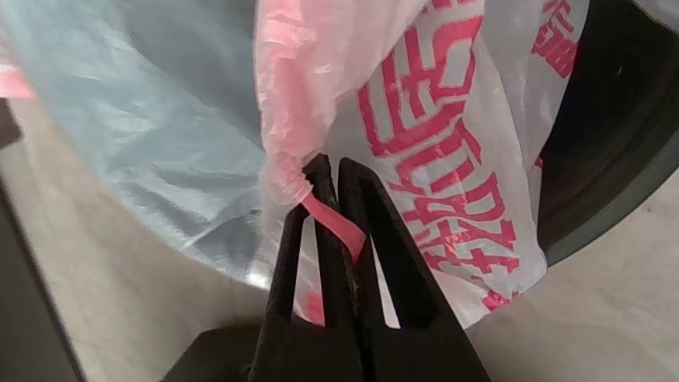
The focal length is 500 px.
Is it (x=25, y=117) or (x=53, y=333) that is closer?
(x=25, y=117)

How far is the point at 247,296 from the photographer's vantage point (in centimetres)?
65.9

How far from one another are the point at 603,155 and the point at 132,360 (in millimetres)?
878

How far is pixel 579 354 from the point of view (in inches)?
21.08

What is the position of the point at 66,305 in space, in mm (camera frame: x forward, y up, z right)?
(824, -198, -474)

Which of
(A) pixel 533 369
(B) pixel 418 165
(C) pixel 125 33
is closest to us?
(B) pixel 418 165

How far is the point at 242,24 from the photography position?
8.01 inches

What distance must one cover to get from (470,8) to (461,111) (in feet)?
0.083

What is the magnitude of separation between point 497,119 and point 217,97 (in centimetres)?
11.5

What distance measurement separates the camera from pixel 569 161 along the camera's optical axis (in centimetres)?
17.3

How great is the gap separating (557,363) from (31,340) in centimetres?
86.3

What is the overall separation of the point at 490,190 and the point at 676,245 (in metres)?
0.388

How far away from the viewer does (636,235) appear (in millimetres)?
449

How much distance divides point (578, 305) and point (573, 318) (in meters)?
0.019

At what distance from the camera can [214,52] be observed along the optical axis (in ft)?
0.657

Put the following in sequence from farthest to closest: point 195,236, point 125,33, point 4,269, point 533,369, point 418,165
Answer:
point 4,269 → point 533,369 → point 195,236 → point 125,33 → point 418,165

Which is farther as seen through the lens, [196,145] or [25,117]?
[25,117]

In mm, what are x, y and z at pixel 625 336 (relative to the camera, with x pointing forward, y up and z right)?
(506, -141, 275)

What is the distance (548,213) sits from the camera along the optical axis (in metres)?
0.166

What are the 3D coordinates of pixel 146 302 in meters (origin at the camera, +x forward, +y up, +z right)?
(0.743, -0.171, -0.298)

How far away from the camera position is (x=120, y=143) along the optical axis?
20.7 cm

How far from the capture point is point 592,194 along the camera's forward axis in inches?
6.39

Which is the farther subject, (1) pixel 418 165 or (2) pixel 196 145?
(2) pixel 196 145
